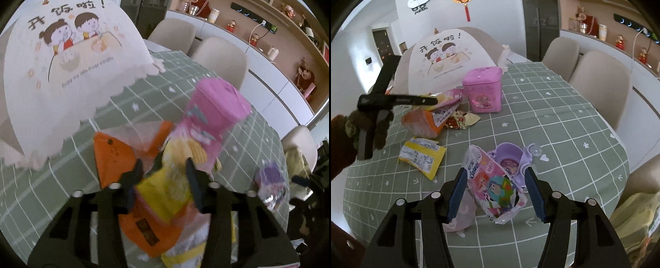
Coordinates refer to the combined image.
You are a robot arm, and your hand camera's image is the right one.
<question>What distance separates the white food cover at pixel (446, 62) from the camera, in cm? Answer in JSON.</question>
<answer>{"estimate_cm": 39}</answer>
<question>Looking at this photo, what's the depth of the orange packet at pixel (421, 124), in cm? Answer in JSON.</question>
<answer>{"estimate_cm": 24}</answer>
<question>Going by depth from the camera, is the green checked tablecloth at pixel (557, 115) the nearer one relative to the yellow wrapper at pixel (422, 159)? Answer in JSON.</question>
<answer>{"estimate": false}</answer>
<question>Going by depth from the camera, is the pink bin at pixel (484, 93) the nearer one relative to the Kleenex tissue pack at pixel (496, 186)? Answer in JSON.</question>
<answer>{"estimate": false}</answer>
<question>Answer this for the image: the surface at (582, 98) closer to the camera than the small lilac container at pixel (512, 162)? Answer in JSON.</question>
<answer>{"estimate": false}</answer>
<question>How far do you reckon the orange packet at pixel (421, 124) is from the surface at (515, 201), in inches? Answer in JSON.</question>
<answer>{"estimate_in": 9}</answer>
